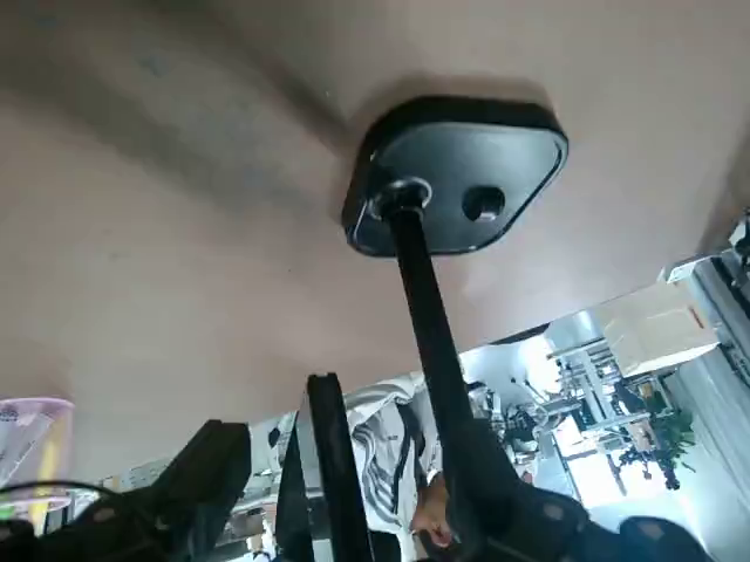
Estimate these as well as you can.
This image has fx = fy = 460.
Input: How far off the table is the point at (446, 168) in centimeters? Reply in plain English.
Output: It's 1.7 centimeters up.
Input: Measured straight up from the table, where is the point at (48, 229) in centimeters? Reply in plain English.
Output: Its height is 0.0 centimeters.
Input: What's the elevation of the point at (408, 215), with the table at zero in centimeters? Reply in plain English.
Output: It's 3.0 centimeters up.
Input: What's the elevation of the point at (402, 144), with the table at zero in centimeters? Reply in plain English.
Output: It's 1.6 centimeters up.
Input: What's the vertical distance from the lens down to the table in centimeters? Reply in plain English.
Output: It's 17.7 centimeters up.
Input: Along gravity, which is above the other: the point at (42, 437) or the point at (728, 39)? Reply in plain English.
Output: It's the point at (42, 437).
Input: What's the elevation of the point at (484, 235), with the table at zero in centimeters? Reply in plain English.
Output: Its height is 1.8 centimeters.
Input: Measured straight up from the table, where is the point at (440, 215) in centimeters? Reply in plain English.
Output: Its height is 1.7 centimeters.
